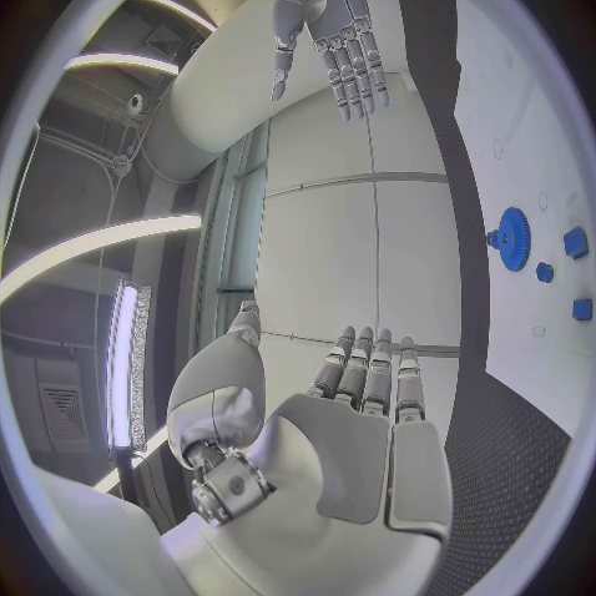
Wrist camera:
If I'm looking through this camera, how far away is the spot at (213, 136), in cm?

Depth: 112 cm.

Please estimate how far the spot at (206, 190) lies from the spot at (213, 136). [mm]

Roughly 519 mm in a straight line.

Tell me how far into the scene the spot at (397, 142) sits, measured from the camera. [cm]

I'd estimate 81 cm.

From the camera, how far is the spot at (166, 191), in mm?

It's roughly 1316 mm from the lens.

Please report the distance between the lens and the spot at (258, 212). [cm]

157 cm, roughly.

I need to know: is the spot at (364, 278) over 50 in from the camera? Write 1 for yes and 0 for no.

0

